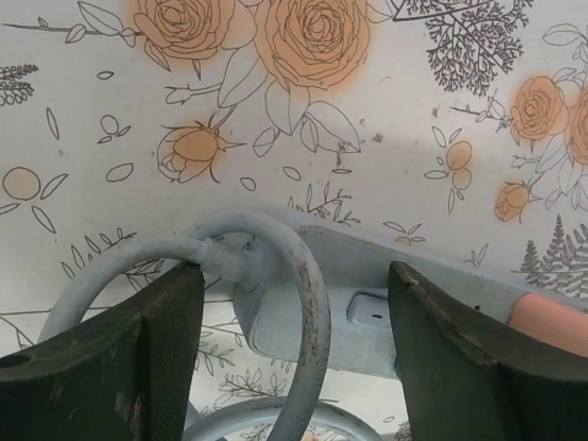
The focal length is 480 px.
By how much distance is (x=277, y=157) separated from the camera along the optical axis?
158 mm

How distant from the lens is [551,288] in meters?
0.236

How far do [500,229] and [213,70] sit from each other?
0.465ft

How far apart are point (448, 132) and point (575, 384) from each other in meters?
0.149

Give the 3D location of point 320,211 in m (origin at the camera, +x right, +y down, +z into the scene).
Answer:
(0.009, -0.003, 0.170)

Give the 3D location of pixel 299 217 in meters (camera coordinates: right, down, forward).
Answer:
(0.002, -0.001, 0.167)

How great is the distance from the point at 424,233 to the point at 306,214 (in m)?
0.054

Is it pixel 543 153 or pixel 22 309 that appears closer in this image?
pixel 22 309

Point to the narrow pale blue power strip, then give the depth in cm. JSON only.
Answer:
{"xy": [360, 282], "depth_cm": 15.9}

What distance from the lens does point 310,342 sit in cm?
11.7

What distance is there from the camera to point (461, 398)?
7.9cm

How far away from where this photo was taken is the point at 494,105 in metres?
0.189

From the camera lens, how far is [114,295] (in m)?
0.149

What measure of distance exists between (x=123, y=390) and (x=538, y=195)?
0.195 m

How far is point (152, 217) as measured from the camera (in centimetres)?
14.7

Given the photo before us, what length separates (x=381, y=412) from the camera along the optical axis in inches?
8.36

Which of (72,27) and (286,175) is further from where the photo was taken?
(286,175)

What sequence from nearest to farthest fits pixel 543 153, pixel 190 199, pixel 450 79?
pixel 190 199 < pixel 450 79 < pixel 543 153

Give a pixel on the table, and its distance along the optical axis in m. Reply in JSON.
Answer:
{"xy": [415, 123], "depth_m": 0.176}

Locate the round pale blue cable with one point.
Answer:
[121, 263]
